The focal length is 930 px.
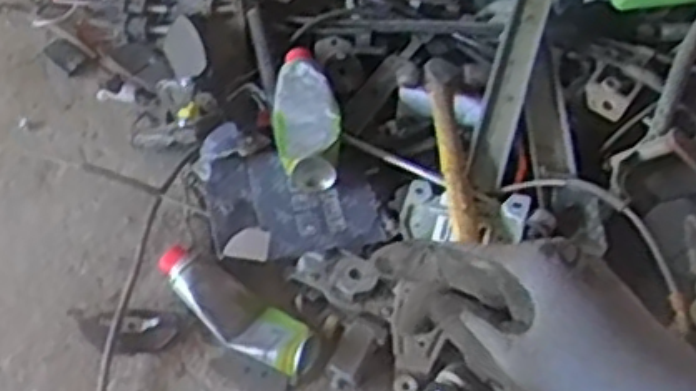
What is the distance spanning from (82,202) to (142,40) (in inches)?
10.38

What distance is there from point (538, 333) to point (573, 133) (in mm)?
708

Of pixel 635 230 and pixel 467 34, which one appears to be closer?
pixel 635 230

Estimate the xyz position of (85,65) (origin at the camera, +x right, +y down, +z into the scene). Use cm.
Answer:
(-35.0, -17.4, 121.2)

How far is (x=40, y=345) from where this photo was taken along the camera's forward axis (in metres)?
1.000

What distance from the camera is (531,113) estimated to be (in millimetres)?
1081

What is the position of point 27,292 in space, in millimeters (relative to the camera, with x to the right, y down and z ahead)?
(-373, 113, 1050)

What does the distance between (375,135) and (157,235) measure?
0.285 meters

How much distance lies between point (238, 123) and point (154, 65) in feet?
0.535

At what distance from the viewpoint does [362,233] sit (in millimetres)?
1030

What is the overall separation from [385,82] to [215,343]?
366 mm

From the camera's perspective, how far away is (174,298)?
1.055m

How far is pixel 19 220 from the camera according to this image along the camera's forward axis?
1.093 meters

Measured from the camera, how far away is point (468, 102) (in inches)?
43.74

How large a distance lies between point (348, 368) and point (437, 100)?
32.2 cm

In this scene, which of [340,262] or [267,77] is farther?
[267,77]

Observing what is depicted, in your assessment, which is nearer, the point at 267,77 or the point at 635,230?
the point at 635,230

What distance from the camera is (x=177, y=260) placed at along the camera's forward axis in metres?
1.046

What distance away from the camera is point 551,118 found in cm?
109.0

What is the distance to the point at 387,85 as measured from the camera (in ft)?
3.648

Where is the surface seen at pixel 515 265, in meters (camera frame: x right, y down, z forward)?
(0.072, 0.031, 0.423)
